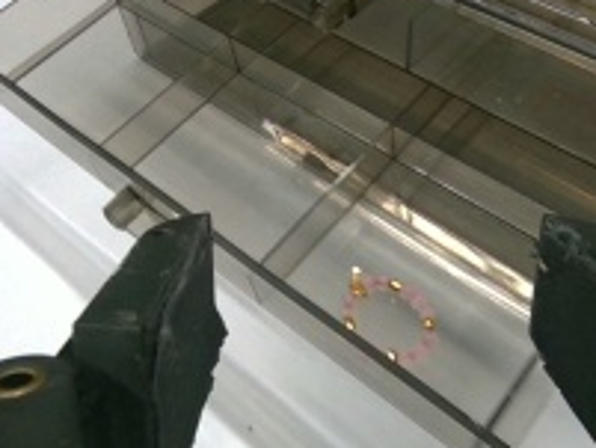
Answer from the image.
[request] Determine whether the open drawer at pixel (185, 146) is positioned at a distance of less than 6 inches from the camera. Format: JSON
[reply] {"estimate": false}
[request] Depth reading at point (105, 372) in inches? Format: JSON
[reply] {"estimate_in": 2.8}
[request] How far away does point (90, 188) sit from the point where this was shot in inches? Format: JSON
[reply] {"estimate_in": 10.3}
